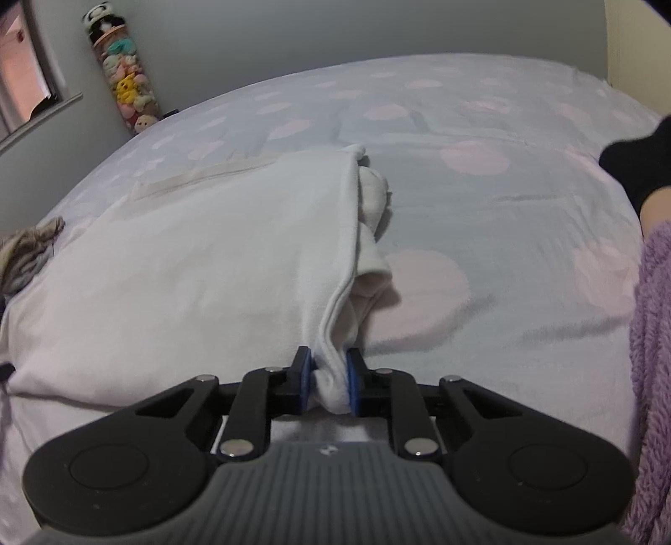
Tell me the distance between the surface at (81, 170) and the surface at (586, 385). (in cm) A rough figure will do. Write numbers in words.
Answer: Two hundred twenty-two centimetres
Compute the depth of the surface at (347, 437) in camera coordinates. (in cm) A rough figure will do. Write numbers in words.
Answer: Twelve centimetres
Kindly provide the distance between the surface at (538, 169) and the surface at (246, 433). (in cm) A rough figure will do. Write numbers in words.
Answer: Thirty-two centimetres
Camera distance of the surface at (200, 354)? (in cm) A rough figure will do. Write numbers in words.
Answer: Fifteen centimetres
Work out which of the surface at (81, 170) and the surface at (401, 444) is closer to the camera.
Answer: The surface at (401, 444)
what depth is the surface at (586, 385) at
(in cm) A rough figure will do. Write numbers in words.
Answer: Twelve centimetres
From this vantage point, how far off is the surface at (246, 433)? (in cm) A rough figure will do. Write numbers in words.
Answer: Six centimetres
